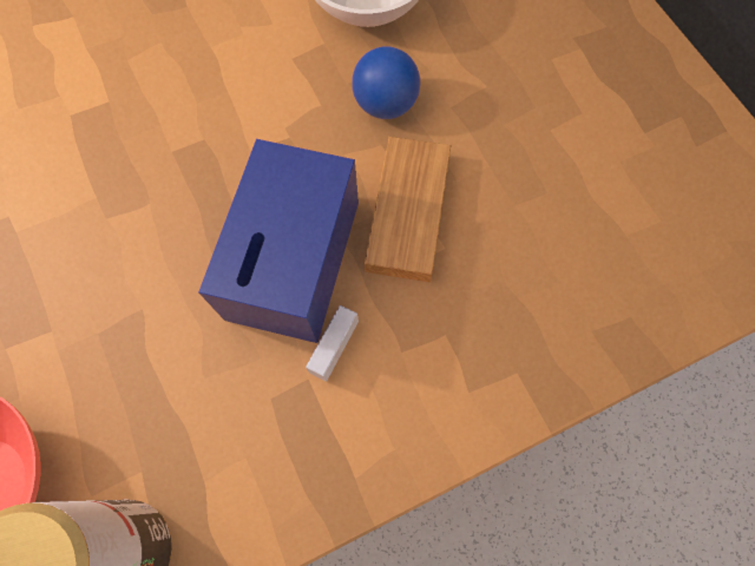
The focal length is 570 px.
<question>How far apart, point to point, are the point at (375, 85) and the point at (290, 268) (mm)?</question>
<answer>171</answer>
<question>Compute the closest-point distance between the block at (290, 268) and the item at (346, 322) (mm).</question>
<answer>5</answer>
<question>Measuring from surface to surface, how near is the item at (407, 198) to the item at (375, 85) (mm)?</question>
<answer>17</answer>
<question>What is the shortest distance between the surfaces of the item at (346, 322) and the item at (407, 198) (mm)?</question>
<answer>38</answer>
